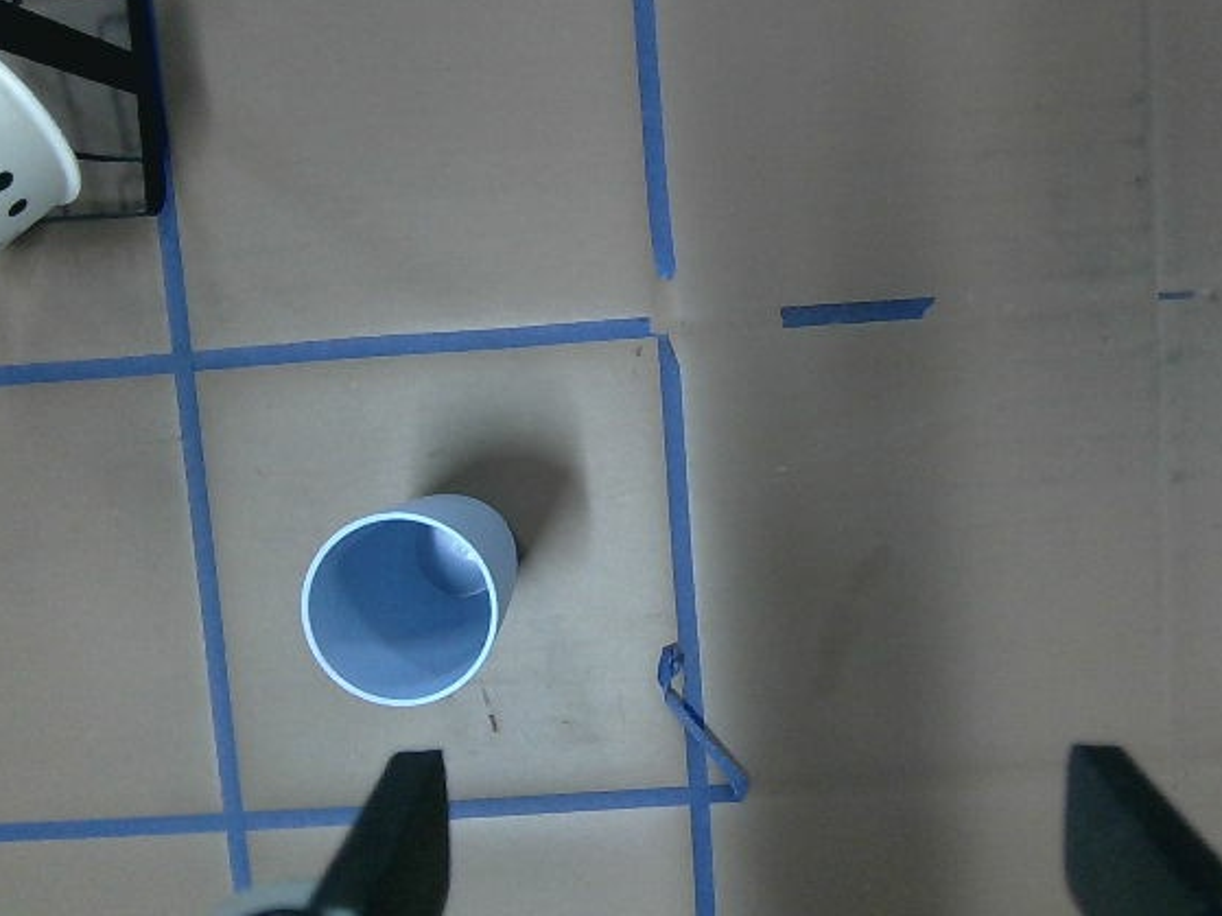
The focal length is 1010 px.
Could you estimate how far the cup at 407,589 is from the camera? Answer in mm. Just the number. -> 488
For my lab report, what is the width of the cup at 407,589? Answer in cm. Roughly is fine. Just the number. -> 9
